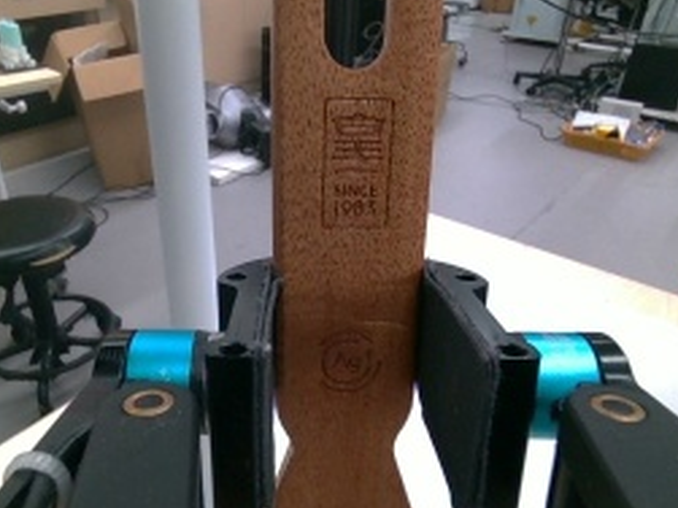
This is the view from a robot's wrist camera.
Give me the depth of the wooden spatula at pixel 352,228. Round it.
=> 0.1 meters
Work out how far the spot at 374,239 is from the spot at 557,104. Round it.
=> 3.9 meters
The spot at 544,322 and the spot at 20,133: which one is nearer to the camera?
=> the spot at 544,322
